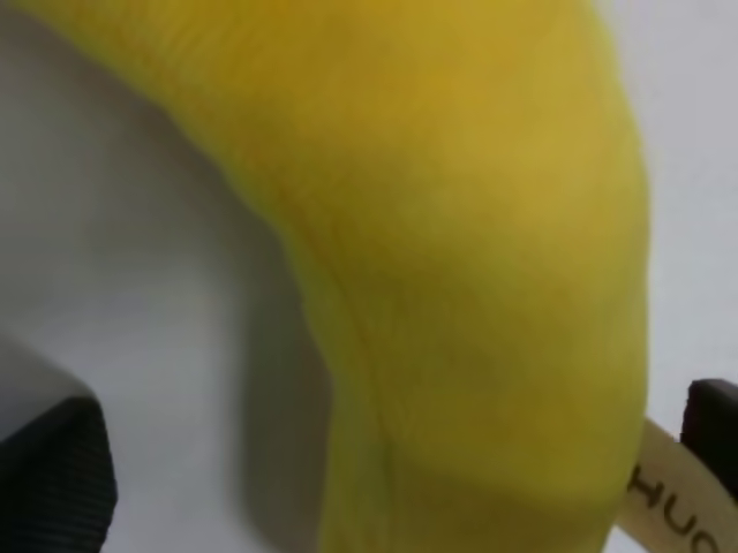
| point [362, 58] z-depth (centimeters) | 9.4 |
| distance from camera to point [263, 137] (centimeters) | 9.6 |
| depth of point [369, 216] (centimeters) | 10.0 |
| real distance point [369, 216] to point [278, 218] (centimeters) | 1.4 |
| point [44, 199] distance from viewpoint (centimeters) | 10.1 |
